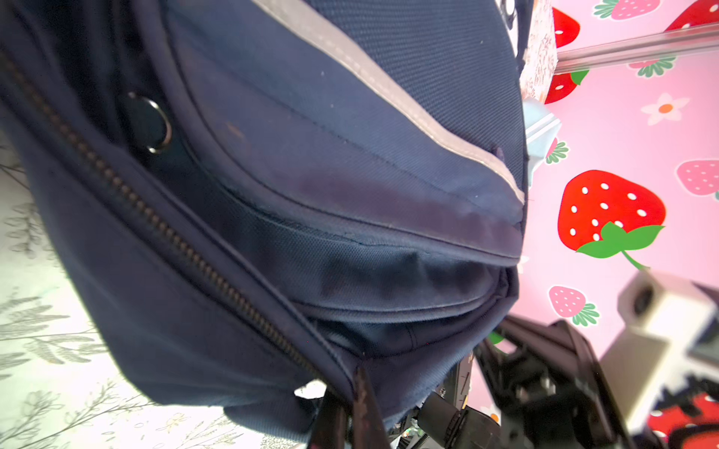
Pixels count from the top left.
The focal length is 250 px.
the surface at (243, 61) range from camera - 6 cm
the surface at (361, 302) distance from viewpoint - 11 cm
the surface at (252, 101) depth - 6 cm
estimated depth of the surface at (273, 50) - 6 cm
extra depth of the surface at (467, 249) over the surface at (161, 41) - 8 cm
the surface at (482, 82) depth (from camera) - 14 cm
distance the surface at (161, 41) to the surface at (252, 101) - 2 cm
